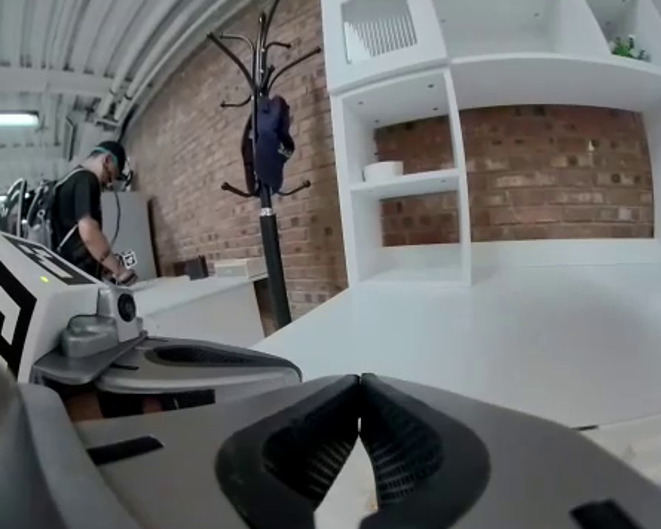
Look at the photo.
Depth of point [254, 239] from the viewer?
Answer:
Estimated at 121.5 cm.
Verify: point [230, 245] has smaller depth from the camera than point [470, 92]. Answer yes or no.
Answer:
No
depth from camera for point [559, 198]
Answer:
About 50.3 cm from the camera.
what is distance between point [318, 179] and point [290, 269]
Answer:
I'd say 45.6 cm.
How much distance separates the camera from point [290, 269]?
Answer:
Roughly 112.1 cm.
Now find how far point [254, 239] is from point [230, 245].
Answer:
Straight line: 22.6 cm.
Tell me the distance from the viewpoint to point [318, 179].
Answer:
Maybe 94.7 cm.
